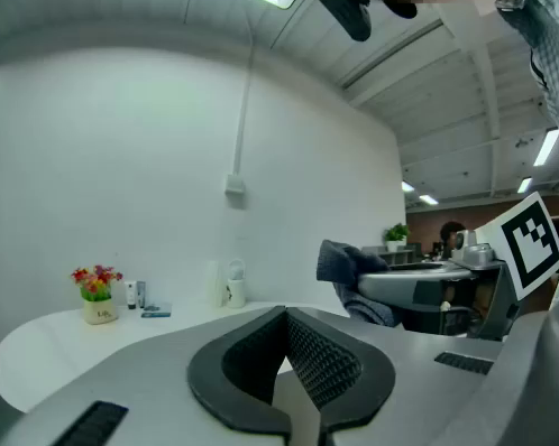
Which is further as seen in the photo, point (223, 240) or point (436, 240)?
point (436, 240)

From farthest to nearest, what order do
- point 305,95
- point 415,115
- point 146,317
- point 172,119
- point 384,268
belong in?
point 415,115, point 305,95, point 172,119, point 146,317, point 384,268

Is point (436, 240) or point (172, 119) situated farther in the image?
point (436, 240)

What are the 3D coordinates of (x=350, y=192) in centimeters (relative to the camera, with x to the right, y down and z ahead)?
(55.3, -24.1, 124.8)

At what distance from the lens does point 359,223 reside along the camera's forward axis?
1.270 m

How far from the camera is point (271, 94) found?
98.0cm

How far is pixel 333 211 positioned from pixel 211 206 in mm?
793

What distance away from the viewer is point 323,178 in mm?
1125

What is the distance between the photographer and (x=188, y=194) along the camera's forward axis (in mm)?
732

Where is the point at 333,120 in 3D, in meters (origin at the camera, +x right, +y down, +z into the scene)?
(0.449, -0.851, 1.242)

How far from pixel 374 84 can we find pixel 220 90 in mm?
1340

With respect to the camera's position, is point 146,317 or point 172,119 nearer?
point 146,317

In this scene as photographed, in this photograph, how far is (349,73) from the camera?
1210 millimetres

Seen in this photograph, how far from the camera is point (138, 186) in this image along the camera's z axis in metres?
0.628

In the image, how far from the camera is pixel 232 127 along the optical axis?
85.0cm

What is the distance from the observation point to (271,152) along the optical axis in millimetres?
950

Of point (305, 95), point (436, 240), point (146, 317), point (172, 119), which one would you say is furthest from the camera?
point (436, 240)

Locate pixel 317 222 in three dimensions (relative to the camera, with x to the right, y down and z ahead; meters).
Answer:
(0.240, -0.004, 1.066)

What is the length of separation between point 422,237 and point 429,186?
1.497 meters

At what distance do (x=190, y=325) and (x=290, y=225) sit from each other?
694mm

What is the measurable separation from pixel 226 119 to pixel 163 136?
0.346 meters

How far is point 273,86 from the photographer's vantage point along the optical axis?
0.995 m

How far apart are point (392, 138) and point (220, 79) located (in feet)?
6.564
